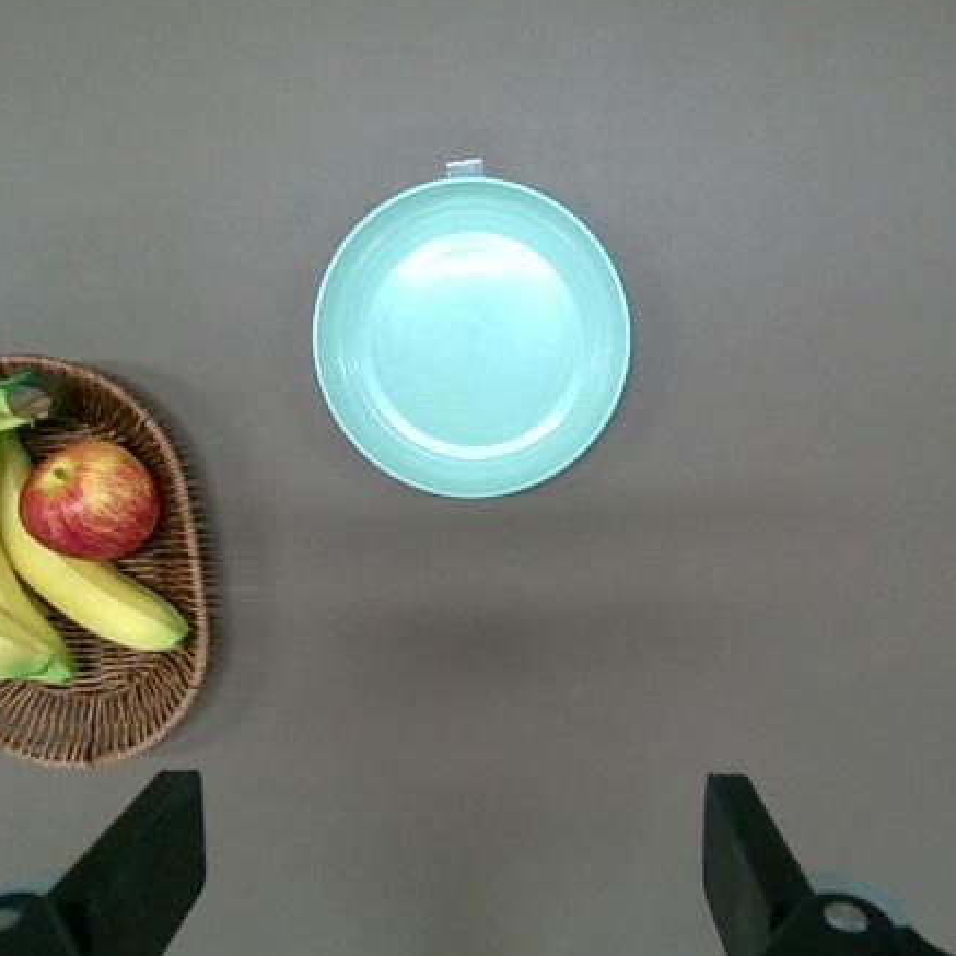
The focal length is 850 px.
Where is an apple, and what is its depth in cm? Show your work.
Position in the image: (88, 504)
Edge pixels: (36, 467), (147, 534)
Size in the image = √((147 - 36)² + (534 - 467)²) = 130 px
Physical size ≈ 7.6 cm
Depth = focal length · physical size / size in the image = 850 · 7.6 / 130 = 49.7 cm
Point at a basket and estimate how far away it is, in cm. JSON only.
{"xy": [125, 696], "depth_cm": 58.4}
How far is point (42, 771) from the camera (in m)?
0.609
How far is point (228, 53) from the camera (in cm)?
52.5
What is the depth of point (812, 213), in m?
0.530
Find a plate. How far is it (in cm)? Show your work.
Position in the image: (471, 313)
Edge pixels: (471, 178), (471, 495)
Size in the image = 495 - 178 = 317 px
Physical size ≈ 19.6 cm
Depth = focal length · physical size / size in the image = 850 · 19.6 / 317 = 52.6 cm
